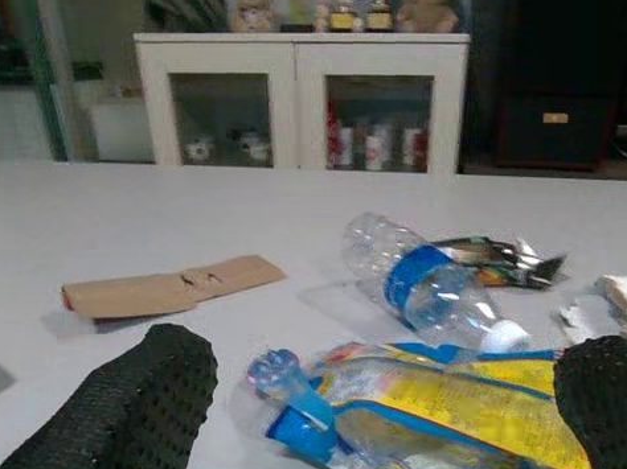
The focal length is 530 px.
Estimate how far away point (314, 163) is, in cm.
117.6
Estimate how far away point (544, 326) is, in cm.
35.6
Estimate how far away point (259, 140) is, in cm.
118.4
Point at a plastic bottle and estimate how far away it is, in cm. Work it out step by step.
Pixel: (437, 293)
Edge pixels: (407, 321), (455, 264)
Apparent size = √((455 - 407)² + (321 - 264)²) = 75 px
True size ≈ 4.7 cm
Depth = focal length · true size / apparent size = 530 · 4.7 / 75 = 33.2 cm
